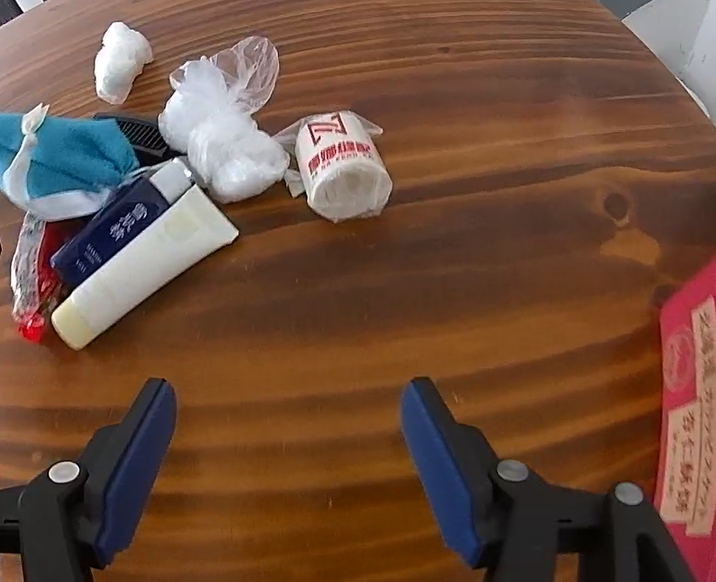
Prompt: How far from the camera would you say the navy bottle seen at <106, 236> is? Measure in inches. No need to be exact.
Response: 7 in.

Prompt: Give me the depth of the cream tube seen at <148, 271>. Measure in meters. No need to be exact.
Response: 0.19 m.

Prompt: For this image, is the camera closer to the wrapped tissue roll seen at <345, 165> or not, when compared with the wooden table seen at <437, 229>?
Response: Yes.

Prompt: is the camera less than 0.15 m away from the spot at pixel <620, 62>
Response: No.

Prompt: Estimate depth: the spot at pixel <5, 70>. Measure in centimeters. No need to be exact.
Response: 35 cm.

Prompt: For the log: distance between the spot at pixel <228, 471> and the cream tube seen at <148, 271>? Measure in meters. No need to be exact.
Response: 0.10 m.

